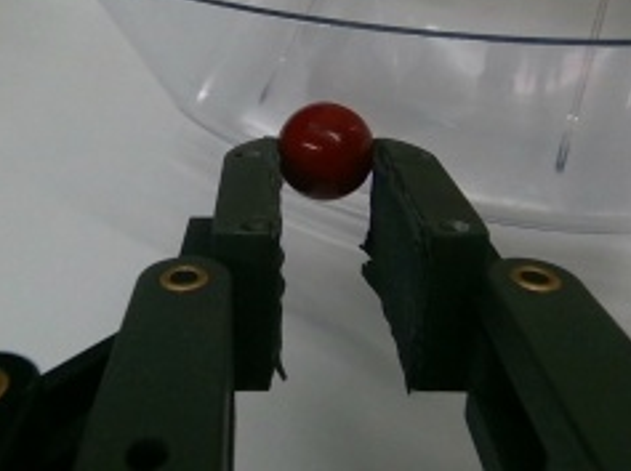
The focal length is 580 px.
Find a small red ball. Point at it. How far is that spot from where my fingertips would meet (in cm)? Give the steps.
Where the fingertips would meet: pixel (324, 185), depth ≈ 11.2 cm
Small red ball: pixel (326, 150), depth ≈ 9.3 cm
Ahead = object depth - fingertip depth = 9.3 - 11.2 = -1.9 cm
Right of the fingertips ≈ -0.1 cm
Down from the fingertips ≈ -0.7 cm
Straight-line distance = √(ahead² + right² + down²) = √((-1.9)² + (-0.1)² + (-0.7)²) = 2.0 cm
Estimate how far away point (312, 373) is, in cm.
12.8
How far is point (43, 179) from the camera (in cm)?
17.9
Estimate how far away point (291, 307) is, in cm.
13.8
